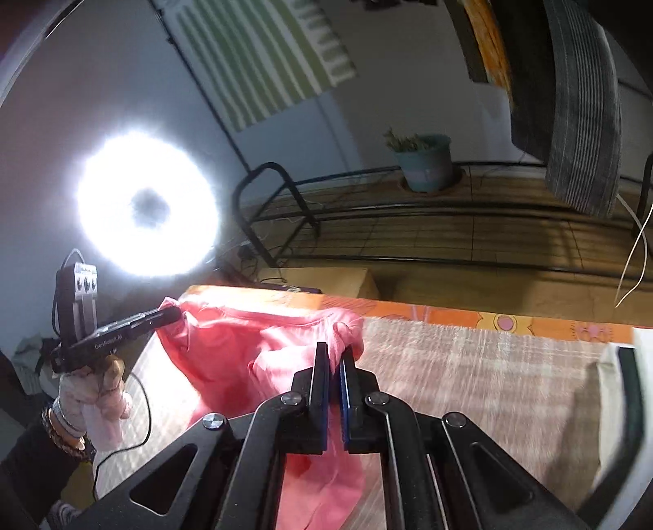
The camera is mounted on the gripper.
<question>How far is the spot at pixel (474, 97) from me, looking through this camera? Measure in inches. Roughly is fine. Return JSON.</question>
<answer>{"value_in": 26}</answer>
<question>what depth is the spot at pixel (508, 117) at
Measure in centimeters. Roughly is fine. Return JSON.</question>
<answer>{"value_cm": 64}</answer>
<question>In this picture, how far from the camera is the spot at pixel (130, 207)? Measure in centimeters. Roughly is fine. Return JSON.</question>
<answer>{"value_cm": 37}</answer>
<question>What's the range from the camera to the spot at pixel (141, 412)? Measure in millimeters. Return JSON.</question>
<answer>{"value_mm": 322}</answer>
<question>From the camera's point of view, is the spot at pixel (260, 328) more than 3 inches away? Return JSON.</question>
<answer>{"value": true}</answer>
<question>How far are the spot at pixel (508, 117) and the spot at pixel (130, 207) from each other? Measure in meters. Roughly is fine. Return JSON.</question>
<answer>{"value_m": 1.21}</answer>
